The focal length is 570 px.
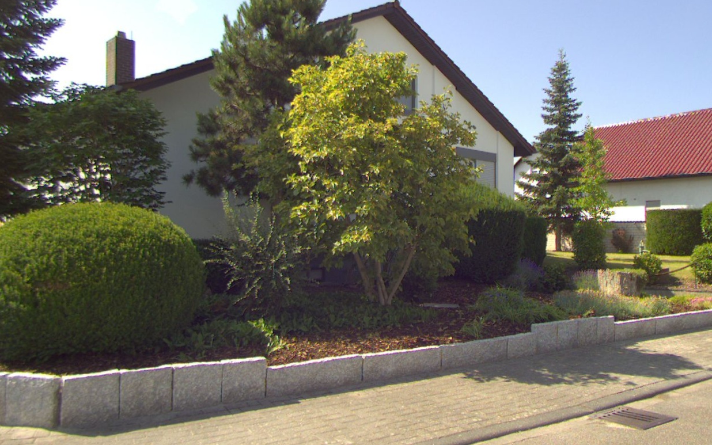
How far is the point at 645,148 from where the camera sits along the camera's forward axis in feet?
104

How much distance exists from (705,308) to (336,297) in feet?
20.4

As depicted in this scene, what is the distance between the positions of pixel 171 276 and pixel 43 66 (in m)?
6.96

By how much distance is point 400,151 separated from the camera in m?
7.37

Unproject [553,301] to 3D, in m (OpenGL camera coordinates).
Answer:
(2.97, -1.14, -8.48)

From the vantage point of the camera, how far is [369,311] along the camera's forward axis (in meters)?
7.37

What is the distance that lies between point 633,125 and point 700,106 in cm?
373

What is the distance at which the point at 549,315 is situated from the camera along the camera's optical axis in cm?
788

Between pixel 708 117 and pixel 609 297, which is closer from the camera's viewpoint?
pixel 609 297

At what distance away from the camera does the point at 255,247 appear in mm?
6956

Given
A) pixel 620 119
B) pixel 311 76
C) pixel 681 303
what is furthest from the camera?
pixel 620 119

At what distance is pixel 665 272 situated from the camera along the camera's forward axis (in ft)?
57.1

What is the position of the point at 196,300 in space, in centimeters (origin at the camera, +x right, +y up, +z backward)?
(-206, -96, -739)

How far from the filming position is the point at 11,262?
5330mm

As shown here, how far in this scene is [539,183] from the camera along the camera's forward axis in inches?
1181

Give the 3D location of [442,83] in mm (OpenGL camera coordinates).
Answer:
(1102, 1712, -7233)

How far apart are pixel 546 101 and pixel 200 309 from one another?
26.8 meters

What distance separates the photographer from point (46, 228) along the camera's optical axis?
18.0 feet

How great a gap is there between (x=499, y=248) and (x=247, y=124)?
5413 millimetres

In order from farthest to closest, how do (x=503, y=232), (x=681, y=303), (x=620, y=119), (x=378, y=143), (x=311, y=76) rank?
(x=620, y=119)
(x=503, y=232)
(x=681, y=303)
(x=311, y=76)
(x=378, y=143)

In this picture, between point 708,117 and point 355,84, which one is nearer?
point 355,84

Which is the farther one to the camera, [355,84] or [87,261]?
[355,84]

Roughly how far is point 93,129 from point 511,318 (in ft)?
20.6
